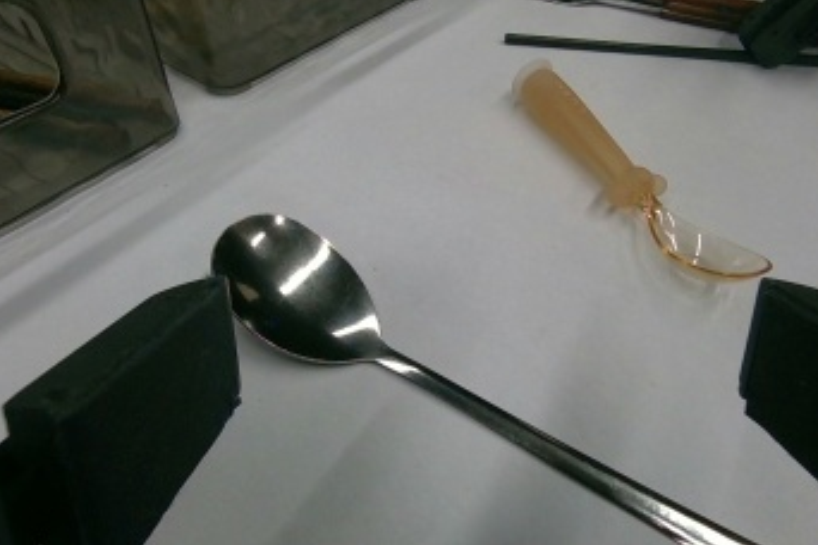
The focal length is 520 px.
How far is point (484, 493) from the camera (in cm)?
12.5
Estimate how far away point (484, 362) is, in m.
0.149
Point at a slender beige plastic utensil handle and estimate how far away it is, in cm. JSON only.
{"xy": [553, 103], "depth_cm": 22.0}
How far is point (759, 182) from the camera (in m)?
0.221
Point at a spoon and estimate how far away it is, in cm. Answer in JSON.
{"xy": [697, 249], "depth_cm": 19.0}
